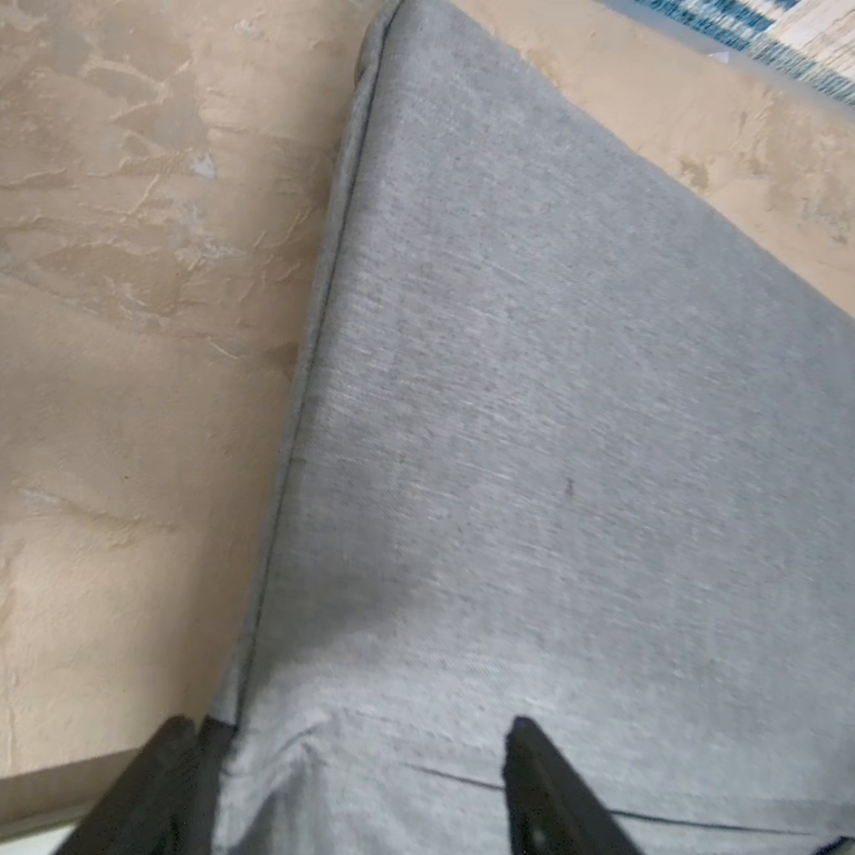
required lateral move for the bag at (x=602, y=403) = right
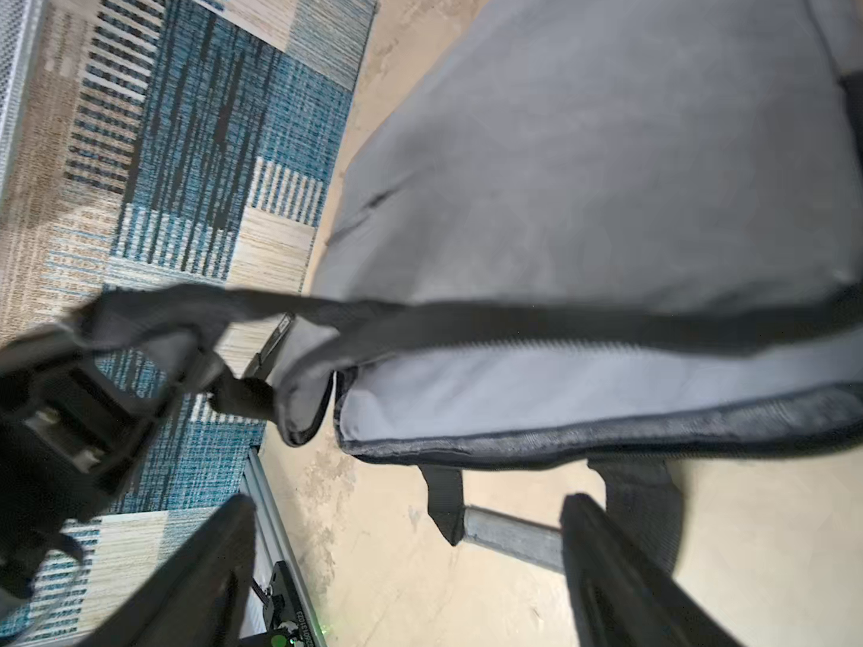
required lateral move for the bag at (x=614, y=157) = right
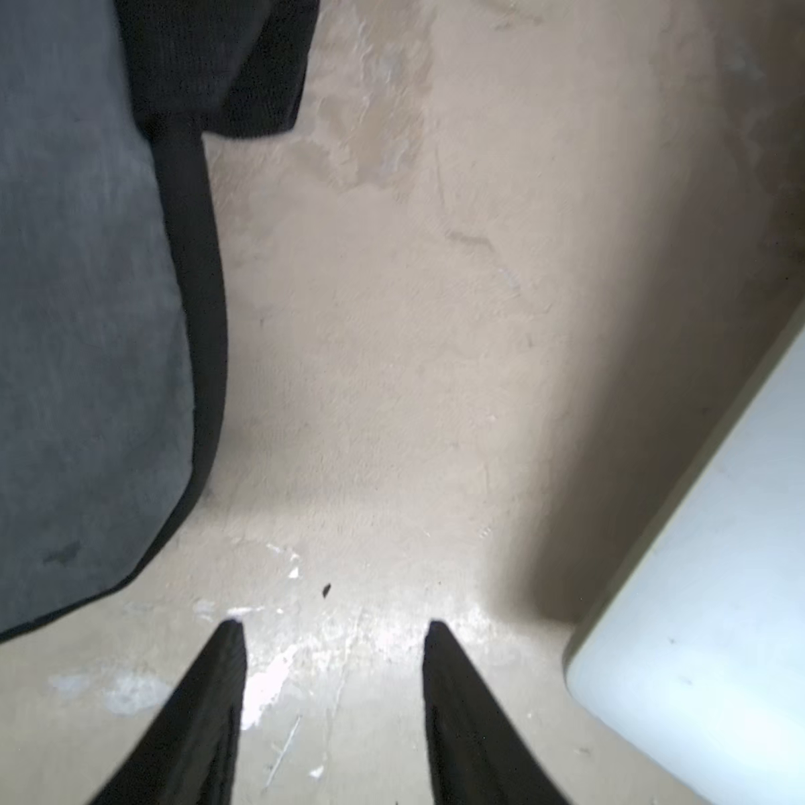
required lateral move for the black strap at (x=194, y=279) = left
